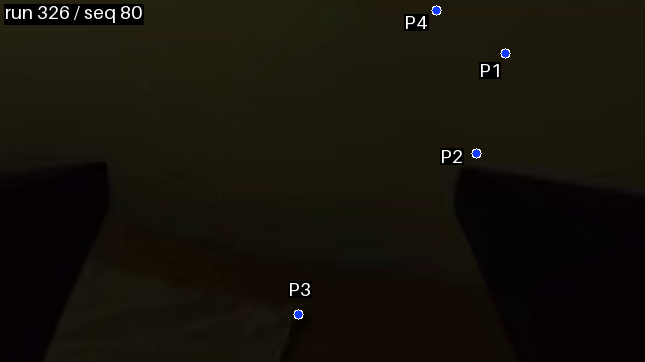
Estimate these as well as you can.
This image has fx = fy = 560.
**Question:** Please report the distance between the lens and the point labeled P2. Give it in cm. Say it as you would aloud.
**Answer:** Fifty-two centimetres.

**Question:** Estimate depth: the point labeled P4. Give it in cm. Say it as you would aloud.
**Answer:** Forty-six centimetres.

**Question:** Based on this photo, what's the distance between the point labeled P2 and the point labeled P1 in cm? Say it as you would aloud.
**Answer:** Ten centimetres.

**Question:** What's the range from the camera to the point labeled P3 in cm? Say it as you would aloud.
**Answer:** Forty-nine centimetres.

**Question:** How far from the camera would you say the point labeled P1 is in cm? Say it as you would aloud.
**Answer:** Forty-seven centimetres.

